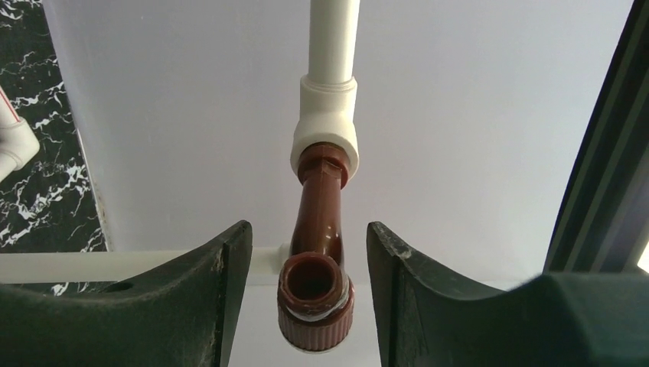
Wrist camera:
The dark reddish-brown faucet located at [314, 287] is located 3.9 centimetres from the end effector's fingertips.
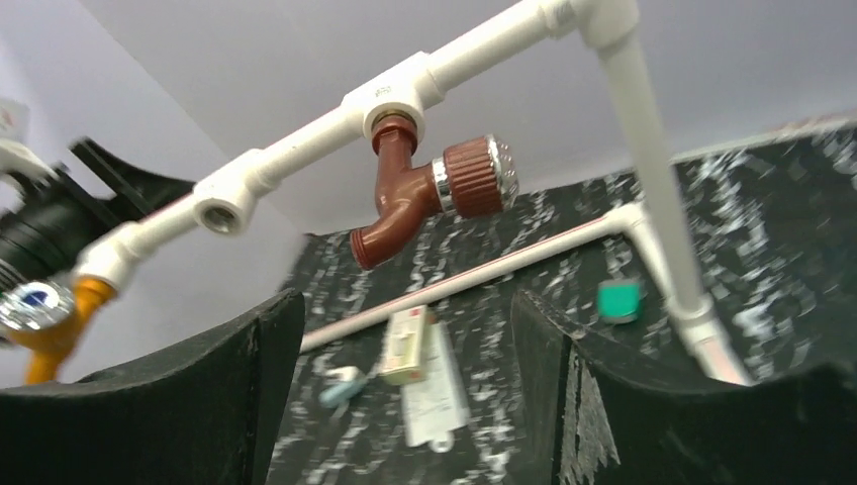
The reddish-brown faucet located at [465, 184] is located 6.9 centimetres from the end effector's fingertips.
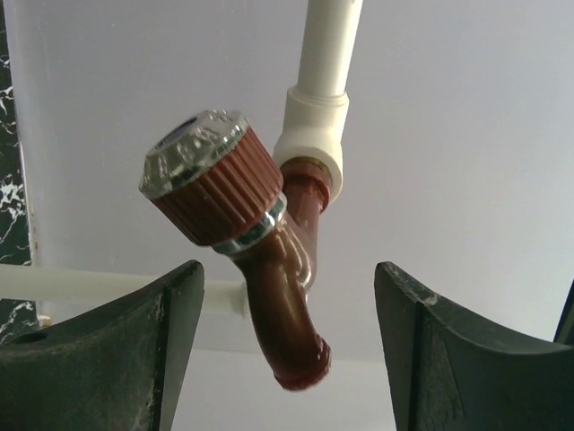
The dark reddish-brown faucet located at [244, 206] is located 4.3 centimetres from the end effector's fingertips.
